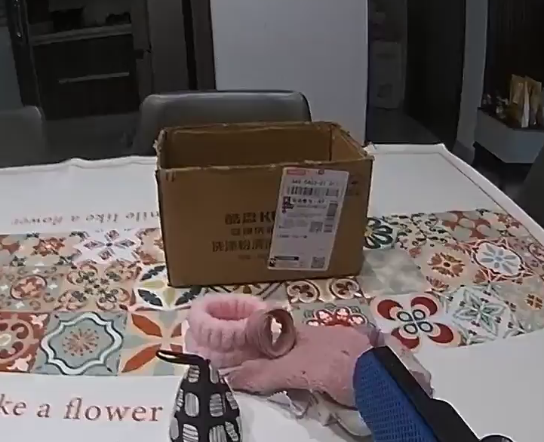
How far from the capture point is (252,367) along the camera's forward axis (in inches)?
15.89

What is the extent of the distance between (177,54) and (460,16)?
6.926 ft

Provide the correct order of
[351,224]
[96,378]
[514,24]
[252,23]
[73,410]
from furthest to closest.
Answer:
1. [514,24]
2. [252,23]
3. [351,224]
4. [96,378]
5. [73,410]

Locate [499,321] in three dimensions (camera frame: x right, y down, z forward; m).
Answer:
(0.274, 0.114, 0.493)

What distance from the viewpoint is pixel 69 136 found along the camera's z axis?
10.287 ft

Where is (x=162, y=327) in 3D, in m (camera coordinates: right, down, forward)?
(-0.114, 0.114, 0.475)

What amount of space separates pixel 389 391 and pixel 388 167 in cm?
81.8

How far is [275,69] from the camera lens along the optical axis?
1.667 metres

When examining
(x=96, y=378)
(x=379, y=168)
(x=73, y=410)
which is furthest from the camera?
(x=379, y=168)

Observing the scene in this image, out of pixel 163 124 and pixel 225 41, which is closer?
pixel 163 124

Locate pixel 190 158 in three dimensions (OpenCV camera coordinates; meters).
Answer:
(-0.107, -0.083, 0.603)

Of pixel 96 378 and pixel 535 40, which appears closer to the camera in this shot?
pixel 96 378

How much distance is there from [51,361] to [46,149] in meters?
0.635

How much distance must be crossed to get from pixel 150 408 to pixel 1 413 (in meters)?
0.141

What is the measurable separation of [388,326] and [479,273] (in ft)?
0.592

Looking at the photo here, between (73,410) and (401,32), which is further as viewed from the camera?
(401,32)

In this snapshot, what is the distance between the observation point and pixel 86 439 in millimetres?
339

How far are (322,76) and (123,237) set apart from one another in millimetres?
1283

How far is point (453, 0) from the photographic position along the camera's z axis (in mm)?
2816

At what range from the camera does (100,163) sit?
2.902ft

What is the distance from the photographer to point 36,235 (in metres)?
0.630

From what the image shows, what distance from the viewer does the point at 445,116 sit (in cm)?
321.8

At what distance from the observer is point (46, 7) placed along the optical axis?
327.9 centimetres
